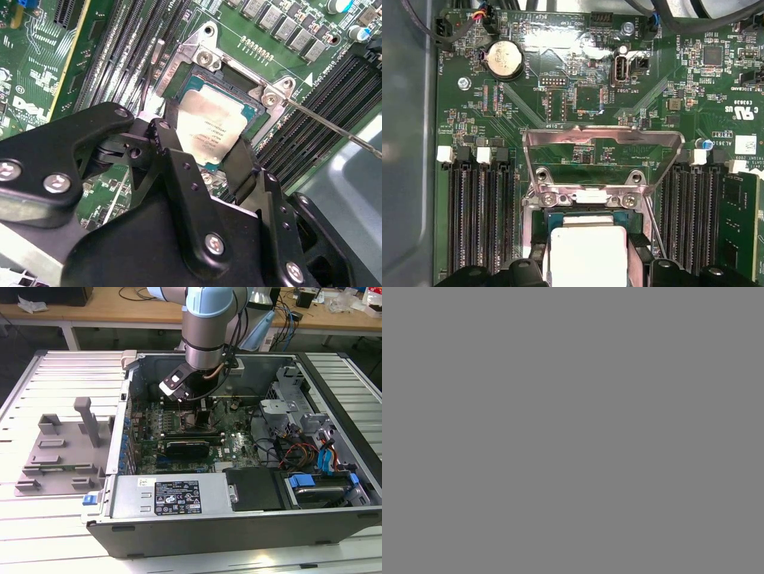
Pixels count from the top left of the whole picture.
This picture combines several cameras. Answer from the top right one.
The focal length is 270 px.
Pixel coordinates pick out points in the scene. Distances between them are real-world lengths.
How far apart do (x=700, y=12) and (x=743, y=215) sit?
0.122 meters

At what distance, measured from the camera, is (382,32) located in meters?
0.113

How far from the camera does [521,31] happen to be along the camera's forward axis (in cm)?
15.8

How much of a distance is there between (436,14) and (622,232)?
0.531 ft

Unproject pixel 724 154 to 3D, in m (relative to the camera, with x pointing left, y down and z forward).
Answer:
(-0.083, 0.006, 0.146)

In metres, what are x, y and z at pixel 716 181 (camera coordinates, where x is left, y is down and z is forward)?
(-0.084, 0.022, 0.157)

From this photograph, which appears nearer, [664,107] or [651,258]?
[651,258]

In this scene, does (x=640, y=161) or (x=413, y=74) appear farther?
(x=640, y=161)

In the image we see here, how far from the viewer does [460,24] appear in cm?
15.6

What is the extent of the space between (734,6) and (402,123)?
0.691 ft

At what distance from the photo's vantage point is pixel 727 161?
0.150 metres

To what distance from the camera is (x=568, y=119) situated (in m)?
0.160

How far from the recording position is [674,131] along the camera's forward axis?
6.34 inches

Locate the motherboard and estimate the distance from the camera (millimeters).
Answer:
(580,96), 160 millimeters

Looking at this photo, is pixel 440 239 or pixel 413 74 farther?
pixel 440 239

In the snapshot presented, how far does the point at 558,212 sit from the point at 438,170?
0.074 meters

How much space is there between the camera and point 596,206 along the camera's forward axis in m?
0.158

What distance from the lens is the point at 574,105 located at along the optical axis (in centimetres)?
16.0
